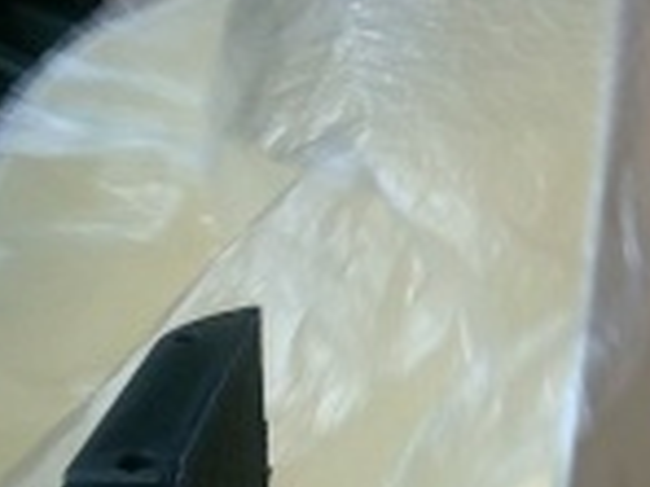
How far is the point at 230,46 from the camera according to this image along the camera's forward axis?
0.204 metres

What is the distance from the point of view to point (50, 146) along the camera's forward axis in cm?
21.6

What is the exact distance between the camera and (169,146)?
210mm

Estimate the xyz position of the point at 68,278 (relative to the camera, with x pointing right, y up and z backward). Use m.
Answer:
(-0.057, -0.008, -0.217)

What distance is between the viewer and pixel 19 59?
0.299m

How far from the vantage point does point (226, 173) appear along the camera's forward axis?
20.6cm

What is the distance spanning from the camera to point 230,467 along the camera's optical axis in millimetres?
85

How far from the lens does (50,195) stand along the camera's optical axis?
0.215m

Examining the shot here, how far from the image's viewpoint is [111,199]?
0.213 meters

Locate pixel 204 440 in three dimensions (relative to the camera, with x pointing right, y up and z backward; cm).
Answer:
(-1.0, -1.6, -7.7)

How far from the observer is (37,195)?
21.5 centimetres
